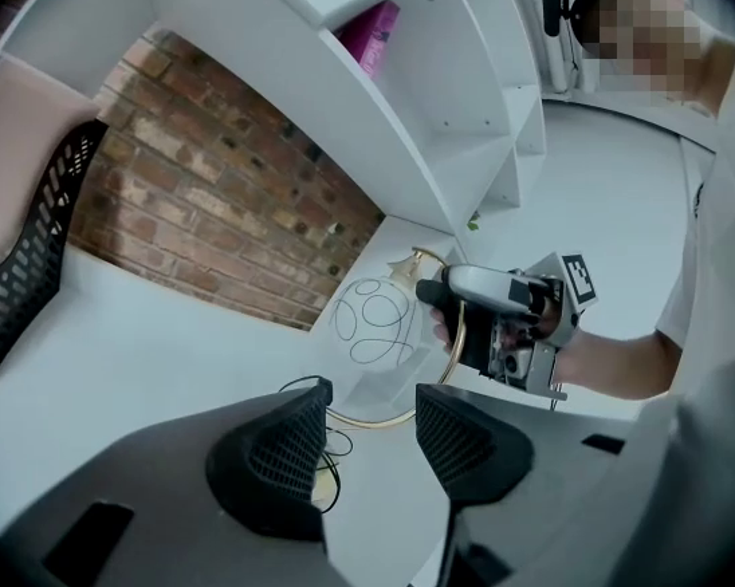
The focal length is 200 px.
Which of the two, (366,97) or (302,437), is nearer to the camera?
(302,437)

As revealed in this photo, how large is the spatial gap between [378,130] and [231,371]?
0.52 m

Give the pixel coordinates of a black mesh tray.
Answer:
(22, 268)

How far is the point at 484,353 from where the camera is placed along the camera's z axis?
0.583ft

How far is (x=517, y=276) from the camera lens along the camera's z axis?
146mm

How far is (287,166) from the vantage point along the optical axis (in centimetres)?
42.1

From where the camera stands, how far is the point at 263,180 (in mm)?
405

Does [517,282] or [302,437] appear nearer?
[302,437]

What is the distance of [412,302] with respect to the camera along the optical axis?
0.25 m

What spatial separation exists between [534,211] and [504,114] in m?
0.55

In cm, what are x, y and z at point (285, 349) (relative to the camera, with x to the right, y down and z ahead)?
(-22.3, 15.2, 52.1)

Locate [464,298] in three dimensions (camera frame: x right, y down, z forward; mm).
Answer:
(79, 4, 155)

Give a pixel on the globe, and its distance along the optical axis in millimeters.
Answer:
(377, 322), 229 millimeters

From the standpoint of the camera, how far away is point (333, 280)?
67.4 centimetres

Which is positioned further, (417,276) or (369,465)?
(369,465)

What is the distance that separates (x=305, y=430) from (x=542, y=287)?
0.689 ft

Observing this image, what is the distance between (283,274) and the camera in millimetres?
556

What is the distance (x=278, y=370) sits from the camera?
47.6 centimetres

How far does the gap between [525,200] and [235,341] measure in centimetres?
100.3
